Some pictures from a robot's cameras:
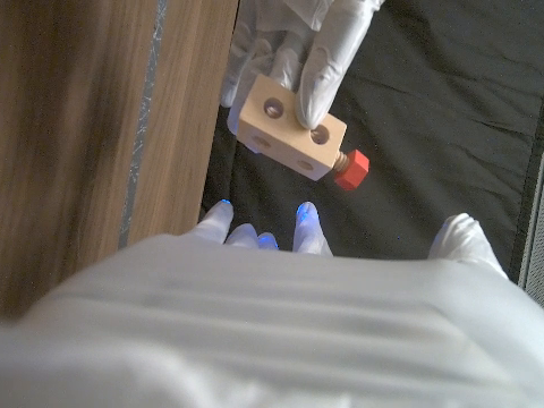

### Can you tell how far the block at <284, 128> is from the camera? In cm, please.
14.7 cm

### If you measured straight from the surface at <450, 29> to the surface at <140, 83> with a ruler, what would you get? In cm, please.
70.6 cm

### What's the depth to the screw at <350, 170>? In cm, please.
16.0 cm

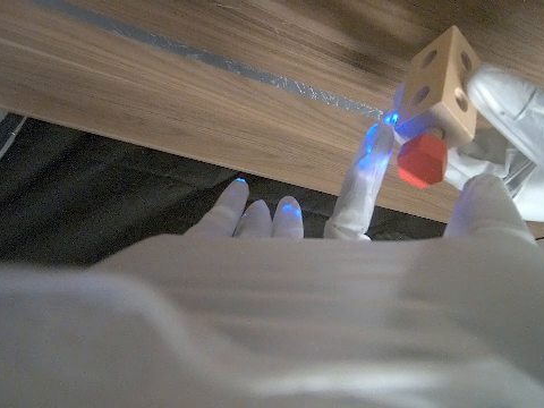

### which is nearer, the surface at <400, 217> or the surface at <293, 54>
The surface at <293, 54>

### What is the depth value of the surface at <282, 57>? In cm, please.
30.8 cm

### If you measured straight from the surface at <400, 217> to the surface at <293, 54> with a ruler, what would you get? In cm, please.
47.3 cm

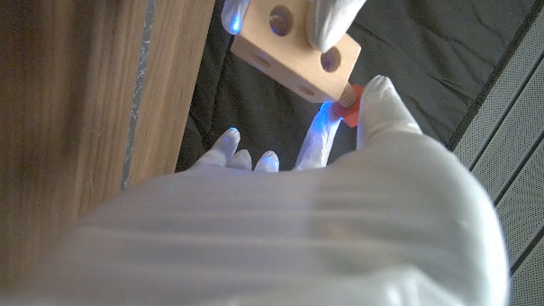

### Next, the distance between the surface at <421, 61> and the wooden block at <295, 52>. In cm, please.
65.7 cm

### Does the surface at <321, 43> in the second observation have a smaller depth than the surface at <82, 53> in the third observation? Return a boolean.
False

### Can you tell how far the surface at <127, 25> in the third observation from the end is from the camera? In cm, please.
27.8 cm

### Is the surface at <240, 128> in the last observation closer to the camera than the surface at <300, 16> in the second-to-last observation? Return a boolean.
False

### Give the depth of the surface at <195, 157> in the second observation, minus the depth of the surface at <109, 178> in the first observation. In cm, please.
25.9 cm

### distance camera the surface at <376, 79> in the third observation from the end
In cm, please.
59.0 cm

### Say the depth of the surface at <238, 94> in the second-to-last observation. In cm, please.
37.4 cm

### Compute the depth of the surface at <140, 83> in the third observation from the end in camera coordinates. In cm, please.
31.0 cm

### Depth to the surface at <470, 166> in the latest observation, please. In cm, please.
118.3 cm

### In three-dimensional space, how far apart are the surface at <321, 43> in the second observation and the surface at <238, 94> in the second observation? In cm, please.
13.8 cm

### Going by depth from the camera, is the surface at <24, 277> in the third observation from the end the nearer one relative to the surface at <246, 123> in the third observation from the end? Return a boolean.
False

